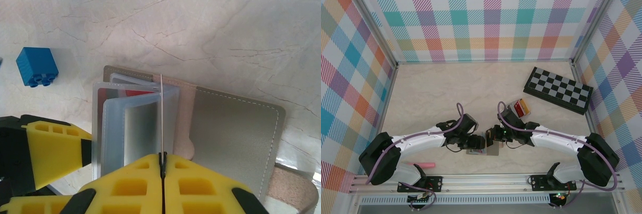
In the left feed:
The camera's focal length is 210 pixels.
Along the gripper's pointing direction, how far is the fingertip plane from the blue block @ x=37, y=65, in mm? about 170 millimeters
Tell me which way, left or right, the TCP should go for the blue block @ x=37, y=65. left
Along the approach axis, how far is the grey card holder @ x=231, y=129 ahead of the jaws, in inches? about 1.9 inches
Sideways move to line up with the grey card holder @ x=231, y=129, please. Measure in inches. right by 1.9 inches
